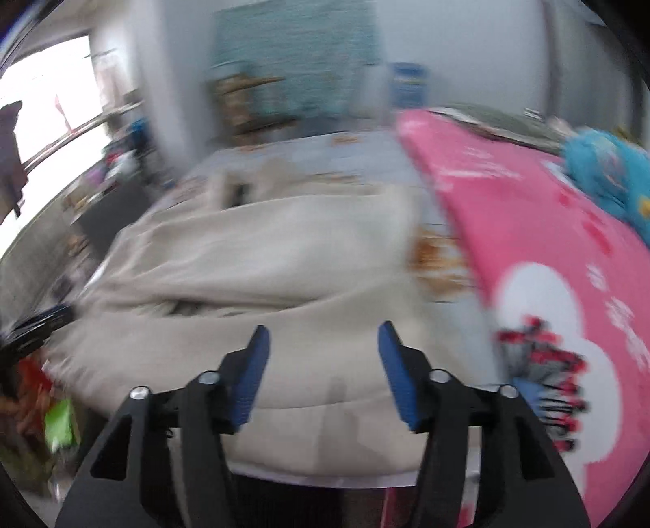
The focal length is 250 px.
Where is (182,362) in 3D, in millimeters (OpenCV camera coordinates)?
(-119, 79, 179)

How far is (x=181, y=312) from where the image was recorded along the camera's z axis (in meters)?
0.228

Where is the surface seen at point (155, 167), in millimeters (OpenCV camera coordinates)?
(-1440, -879, 1686)

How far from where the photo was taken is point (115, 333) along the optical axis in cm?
20.2

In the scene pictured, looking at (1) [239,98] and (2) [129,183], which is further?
(1) [239,98]

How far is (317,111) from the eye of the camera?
1712 millimetres

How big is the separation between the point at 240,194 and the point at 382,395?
352 mm

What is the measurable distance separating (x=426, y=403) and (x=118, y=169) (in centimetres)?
176.4

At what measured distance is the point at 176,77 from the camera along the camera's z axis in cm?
111.2

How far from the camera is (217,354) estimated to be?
185 mm

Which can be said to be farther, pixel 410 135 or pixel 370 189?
pixel 410 135

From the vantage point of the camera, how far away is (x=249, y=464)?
0.415 ft

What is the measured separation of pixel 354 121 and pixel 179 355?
6.683 feet

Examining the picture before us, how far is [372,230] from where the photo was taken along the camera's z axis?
0.801ft

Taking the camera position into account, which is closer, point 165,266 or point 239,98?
point 165,266

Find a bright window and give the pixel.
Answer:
(49, 94)

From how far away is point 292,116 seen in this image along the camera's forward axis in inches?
53.51

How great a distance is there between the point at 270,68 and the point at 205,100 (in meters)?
0.567
